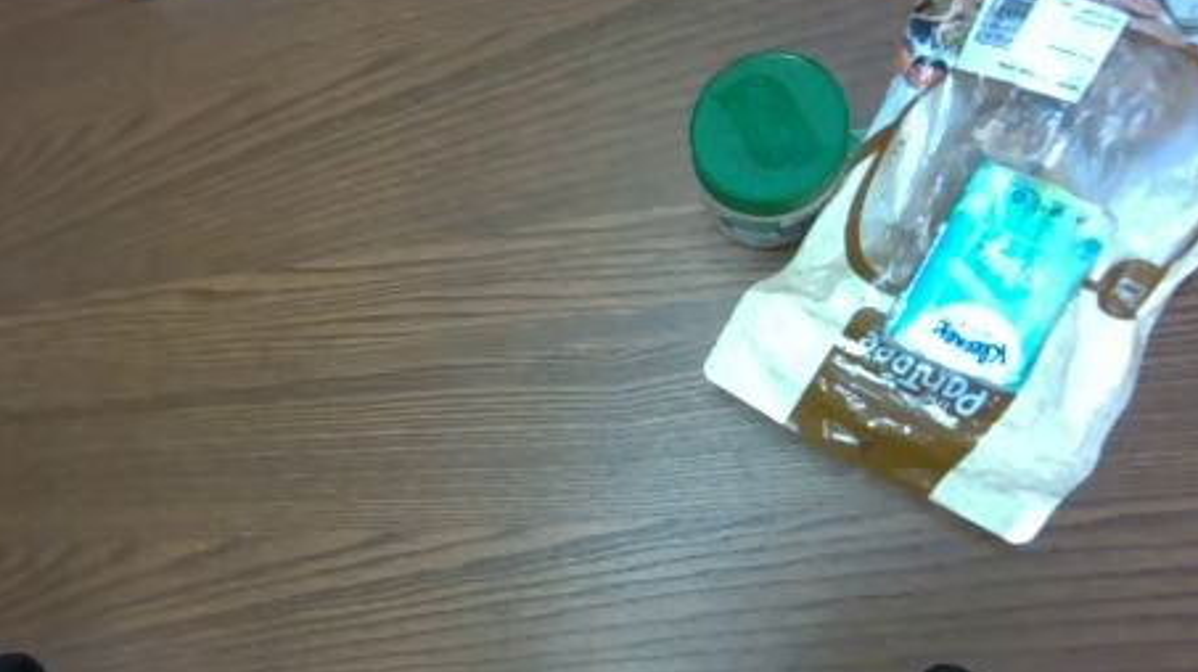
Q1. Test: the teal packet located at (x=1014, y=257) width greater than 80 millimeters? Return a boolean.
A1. false

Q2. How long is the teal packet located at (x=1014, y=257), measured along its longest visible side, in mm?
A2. 75 millimeters

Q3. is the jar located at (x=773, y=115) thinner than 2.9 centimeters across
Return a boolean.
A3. false

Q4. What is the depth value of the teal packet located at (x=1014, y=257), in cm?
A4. 31.0 centimeters

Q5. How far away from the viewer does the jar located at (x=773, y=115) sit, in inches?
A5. 14.0 inches

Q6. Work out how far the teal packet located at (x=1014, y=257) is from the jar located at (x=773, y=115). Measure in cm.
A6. 10.9 centimeters

